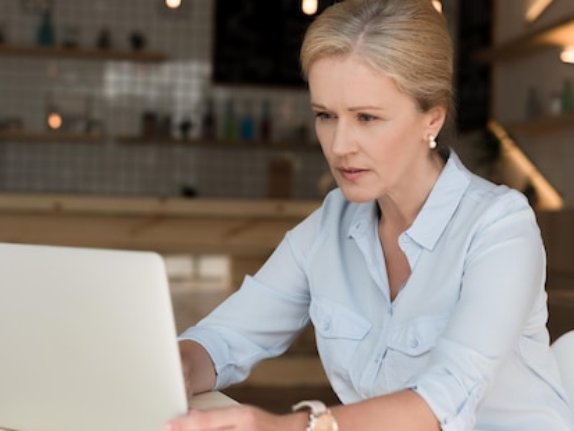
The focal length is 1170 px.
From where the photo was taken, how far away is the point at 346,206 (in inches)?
67.2

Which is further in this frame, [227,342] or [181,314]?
[181,314]

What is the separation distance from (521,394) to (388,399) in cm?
36

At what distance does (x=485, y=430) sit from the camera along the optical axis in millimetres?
1477

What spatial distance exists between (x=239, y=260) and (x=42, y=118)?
2.87 m

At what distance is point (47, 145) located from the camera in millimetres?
7612

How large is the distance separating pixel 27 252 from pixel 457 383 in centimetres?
48

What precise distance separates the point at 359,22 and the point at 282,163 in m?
5.57

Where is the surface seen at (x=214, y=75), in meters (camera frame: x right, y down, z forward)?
(-0.48, -0.93, 7.79)

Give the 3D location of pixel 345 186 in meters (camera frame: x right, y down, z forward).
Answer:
(0.07, -0.04, 1.49)

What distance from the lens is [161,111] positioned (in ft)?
25.5

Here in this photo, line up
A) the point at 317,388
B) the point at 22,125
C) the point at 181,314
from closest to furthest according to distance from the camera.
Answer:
the point at 181,314 → the point at 317,388 → the point at 22,125

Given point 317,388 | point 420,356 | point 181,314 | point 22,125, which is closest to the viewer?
point 420,356

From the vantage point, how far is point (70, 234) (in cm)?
555

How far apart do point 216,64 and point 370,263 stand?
6319mm

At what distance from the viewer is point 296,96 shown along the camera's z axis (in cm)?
795

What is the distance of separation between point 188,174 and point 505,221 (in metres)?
6.41

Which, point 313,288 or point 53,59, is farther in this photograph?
point 53,59

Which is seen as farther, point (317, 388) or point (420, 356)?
point (317, 388)

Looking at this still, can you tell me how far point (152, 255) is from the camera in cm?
101

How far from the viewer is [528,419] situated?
149cm

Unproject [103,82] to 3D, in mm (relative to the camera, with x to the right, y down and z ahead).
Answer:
(-1211, -876, 7693)

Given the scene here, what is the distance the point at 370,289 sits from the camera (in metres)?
1.59
